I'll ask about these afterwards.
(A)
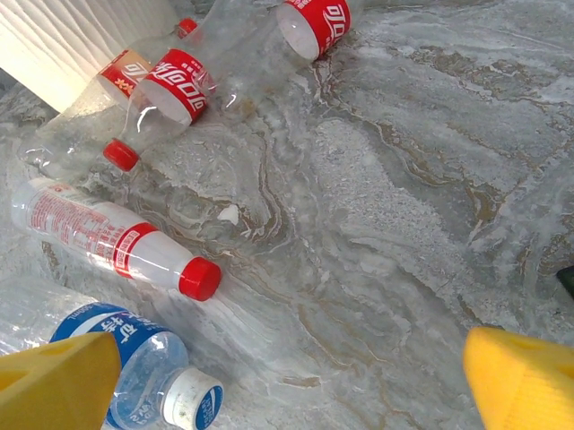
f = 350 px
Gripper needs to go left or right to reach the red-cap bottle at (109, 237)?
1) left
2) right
1
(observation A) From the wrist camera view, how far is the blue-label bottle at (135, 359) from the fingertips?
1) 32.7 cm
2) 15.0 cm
2
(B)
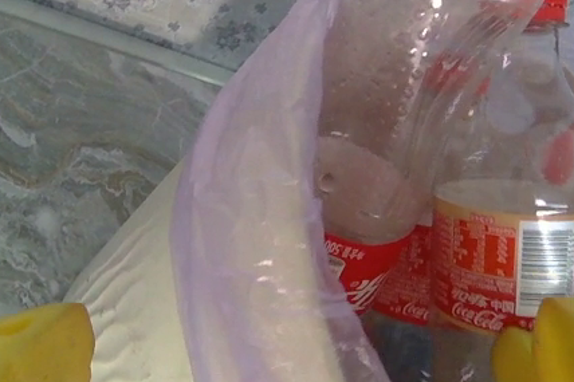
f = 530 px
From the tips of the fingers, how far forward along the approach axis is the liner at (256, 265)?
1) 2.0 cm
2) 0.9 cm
1
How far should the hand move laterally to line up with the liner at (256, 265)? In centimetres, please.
Left: 1.1 cm.
